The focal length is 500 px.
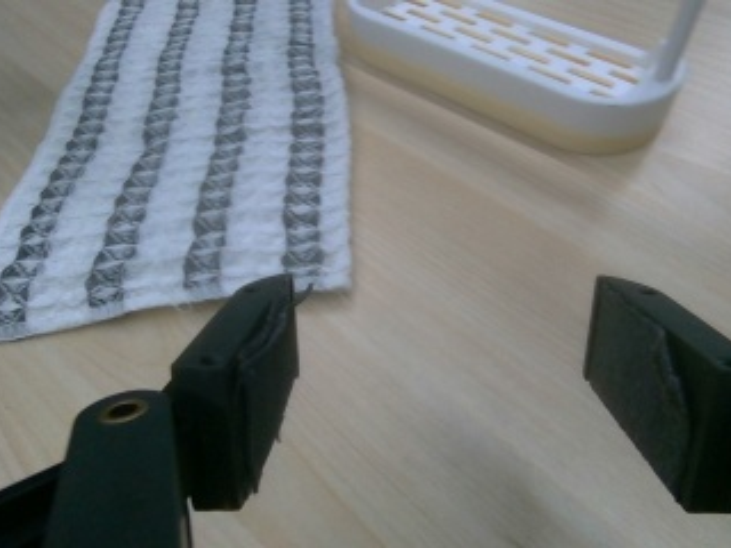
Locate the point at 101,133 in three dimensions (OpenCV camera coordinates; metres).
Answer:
(-0.120, -0.064, 0.233)

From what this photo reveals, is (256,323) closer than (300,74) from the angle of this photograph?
Yes

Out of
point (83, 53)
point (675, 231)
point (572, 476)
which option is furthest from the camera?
point (83, 53)

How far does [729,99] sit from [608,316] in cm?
19.3

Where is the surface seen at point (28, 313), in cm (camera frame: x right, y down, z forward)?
(-11.7, 1.4, 17.9)

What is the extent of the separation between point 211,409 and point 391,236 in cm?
12.8

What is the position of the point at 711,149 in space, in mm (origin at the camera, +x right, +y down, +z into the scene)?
(144, -52, 196)

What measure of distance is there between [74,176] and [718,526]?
25.5 centimetres

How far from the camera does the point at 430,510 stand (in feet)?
0.43

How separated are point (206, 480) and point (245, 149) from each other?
0.17 m

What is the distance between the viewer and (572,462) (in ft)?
0.44

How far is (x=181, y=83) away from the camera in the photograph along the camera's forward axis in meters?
0.25

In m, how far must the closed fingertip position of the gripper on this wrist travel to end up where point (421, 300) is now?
0.06

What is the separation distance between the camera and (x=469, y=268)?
174mm

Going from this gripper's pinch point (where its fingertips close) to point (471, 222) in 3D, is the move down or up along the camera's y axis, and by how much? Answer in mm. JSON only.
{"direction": "up", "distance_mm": 26}

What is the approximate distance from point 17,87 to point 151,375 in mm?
202

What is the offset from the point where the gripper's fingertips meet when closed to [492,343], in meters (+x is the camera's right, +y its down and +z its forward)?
(0.025, 0.016, 0.045)

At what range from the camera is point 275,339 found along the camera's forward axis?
0.270 ft

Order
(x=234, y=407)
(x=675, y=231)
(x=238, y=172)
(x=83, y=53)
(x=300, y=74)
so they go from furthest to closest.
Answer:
(x=83, y=53) > (x=300, y=74) > (x=238, y=172) > (x=675, y=231) > (x=234, y=407)

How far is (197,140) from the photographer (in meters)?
0.22

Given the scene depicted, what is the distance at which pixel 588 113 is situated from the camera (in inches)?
7.46

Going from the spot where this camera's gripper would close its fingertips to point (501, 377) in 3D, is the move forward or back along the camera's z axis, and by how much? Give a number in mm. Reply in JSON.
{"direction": "forward", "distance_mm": 38}

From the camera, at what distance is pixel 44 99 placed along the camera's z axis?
0.858ft

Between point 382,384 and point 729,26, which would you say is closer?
point 382,384

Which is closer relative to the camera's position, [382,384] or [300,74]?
[382,384]

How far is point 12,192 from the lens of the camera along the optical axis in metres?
0.21

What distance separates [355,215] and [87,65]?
18.3 cm
